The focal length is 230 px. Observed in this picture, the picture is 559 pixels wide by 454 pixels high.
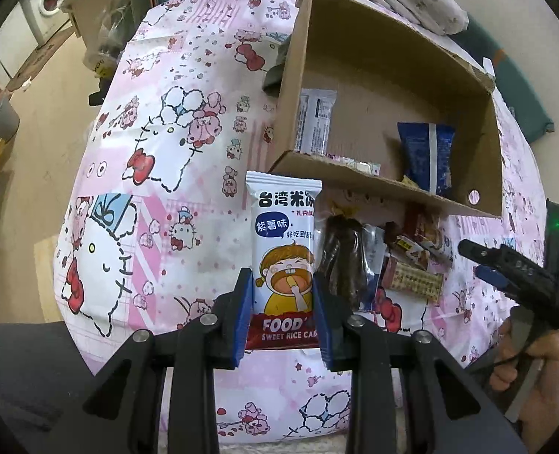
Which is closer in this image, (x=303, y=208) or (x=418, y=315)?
(x=303, y=208)

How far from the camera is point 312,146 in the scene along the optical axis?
21.5 cm

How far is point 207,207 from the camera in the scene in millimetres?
198

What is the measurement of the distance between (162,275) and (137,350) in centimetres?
13.1

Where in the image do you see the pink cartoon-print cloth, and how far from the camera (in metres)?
(161, 175), 0.192 metres

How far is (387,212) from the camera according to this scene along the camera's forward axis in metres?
0.247

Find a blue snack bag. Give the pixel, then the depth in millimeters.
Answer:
[426,156], 221 millimeters

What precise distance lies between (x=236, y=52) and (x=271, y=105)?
115mm

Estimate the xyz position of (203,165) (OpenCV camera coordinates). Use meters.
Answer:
(-0.073, -0.059, 0.205)

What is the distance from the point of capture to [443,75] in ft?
0.618

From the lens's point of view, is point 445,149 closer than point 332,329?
No

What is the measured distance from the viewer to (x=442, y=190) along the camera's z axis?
227 millimetres

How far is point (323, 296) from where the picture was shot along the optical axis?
3.73 inches

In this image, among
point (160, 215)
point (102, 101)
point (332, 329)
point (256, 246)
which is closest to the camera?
point (332, 329)

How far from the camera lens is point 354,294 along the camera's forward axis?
0.198 meters

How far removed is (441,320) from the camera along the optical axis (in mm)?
222

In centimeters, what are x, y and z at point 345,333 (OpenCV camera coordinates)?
(2.4, 3.9, 7.4)

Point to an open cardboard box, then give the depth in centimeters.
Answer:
[384, 75], 23.5 centimeters

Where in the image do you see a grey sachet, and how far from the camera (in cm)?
(317, 121), 21.5 cm

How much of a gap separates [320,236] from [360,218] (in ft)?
0.176

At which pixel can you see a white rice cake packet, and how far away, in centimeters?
(285, 256), 11.4 centimeters

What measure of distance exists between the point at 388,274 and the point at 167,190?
238 millimetres
